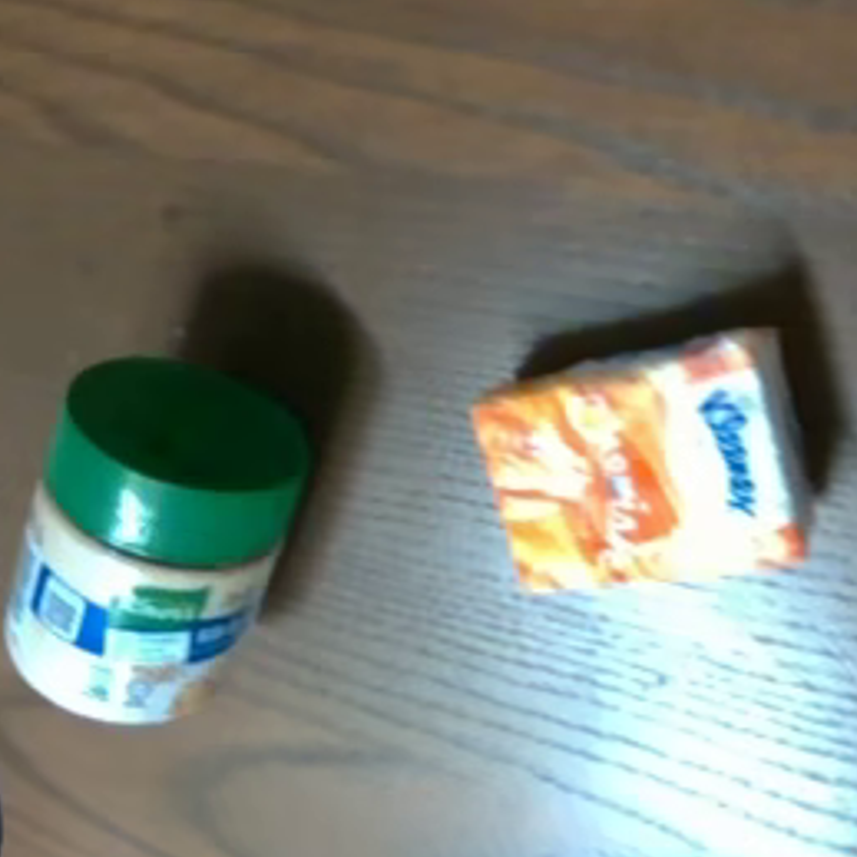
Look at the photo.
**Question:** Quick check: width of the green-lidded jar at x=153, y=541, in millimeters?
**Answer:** 64mm.

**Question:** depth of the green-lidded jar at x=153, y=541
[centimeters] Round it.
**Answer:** 27cm.

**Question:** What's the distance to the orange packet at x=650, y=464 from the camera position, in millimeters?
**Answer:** 244mm.

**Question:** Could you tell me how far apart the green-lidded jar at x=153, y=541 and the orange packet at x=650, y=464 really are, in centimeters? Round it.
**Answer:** 12cm.

